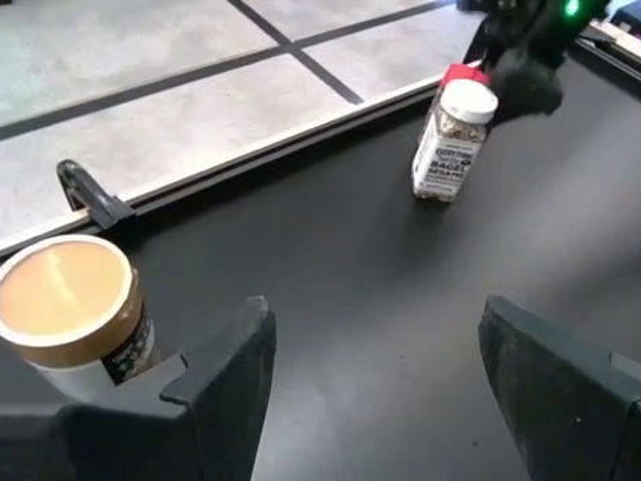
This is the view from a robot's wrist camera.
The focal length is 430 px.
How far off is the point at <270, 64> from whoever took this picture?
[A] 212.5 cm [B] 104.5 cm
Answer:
A
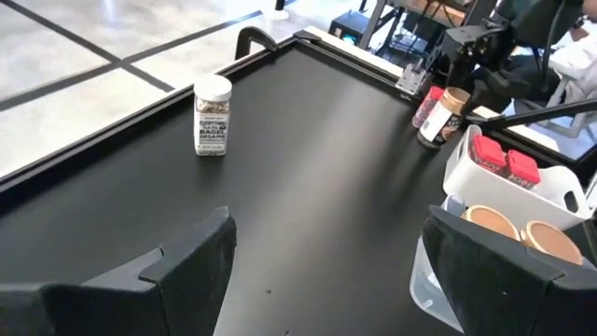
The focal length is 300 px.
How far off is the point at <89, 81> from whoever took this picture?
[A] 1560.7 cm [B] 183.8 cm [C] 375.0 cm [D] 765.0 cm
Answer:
B
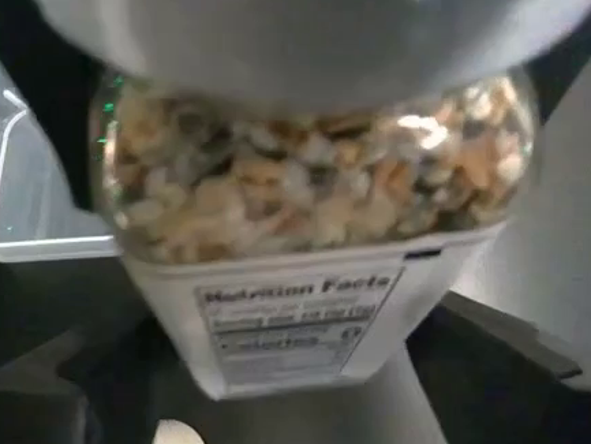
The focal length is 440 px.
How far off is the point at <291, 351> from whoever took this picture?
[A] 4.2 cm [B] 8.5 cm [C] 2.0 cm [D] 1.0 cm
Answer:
B
